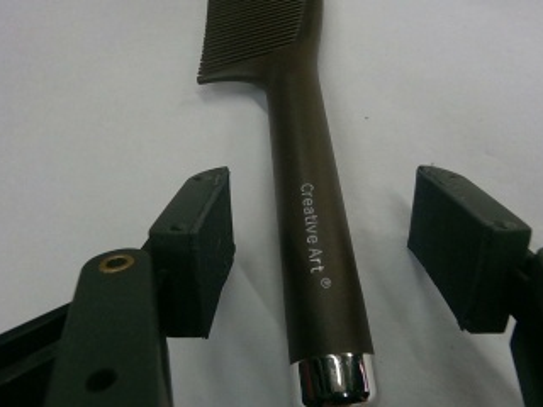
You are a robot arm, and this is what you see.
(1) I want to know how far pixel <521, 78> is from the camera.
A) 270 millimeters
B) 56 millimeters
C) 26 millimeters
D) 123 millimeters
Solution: D) 123 millimeters
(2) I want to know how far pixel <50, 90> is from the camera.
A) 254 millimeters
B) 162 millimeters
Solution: B) 162 millimeters
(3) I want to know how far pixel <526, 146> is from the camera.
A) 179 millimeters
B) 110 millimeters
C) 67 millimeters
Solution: B) 110 millimeters
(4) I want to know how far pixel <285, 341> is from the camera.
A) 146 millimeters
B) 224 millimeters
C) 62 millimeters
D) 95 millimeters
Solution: D) 95 millimeters
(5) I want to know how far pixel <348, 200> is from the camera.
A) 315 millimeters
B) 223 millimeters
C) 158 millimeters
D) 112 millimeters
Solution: D) 112 millimeters
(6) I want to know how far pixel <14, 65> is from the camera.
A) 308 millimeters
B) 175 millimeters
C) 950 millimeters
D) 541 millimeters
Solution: B) 175 millimeters
